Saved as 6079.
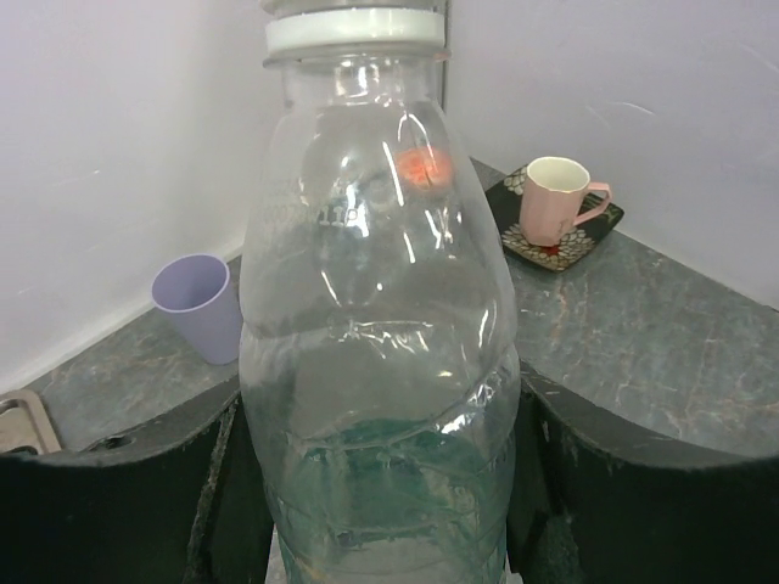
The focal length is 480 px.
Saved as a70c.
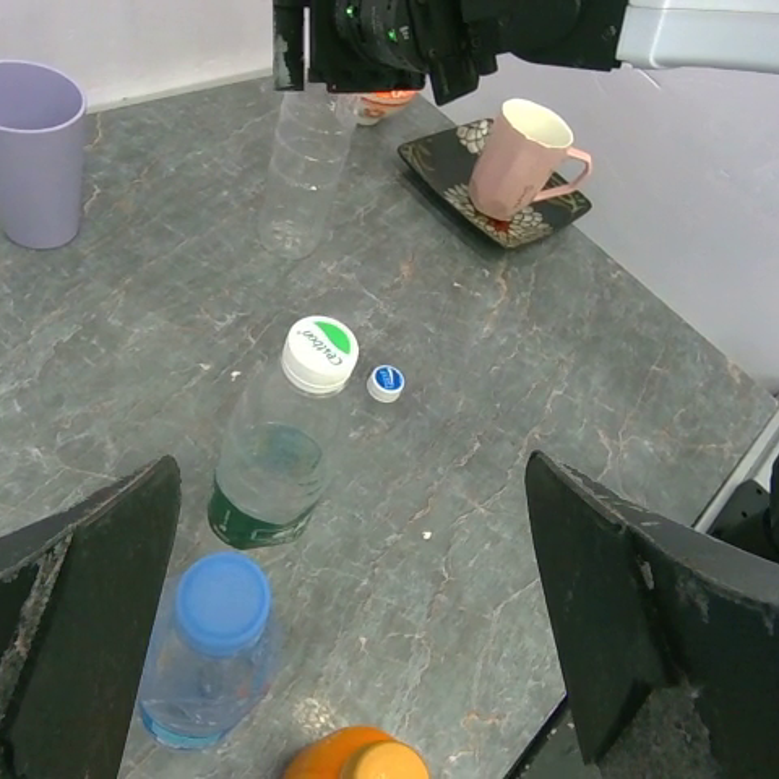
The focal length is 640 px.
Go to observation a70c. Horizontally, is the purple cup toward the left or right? left
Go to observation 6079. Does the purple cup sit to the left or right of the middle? left
